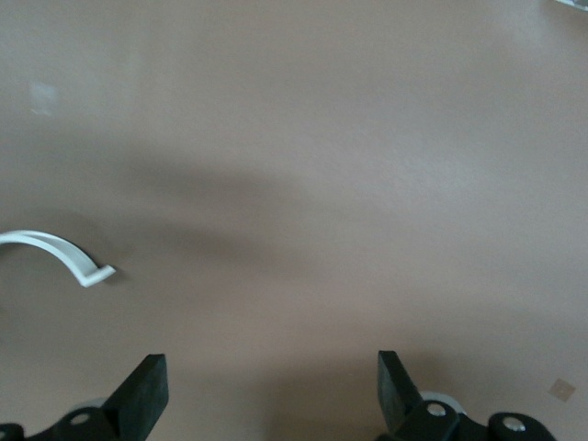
what in-plane offset gets the end effector aligned with the white curved clip in the wrist cam view
Answer in centimeters. Answer: left by 23.7, up by 1.3
After going 11 cm forward, am I still short of the white curved clip? Answer yes or no. Answer: Yes.
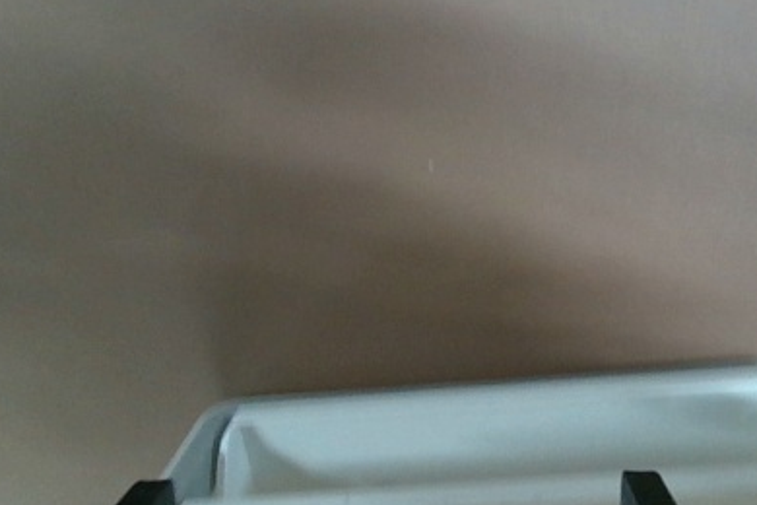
After going 8 cm forward, am I still short of the white drawer fronts at (503,441)? Answer yes or no. Answer: Yes.
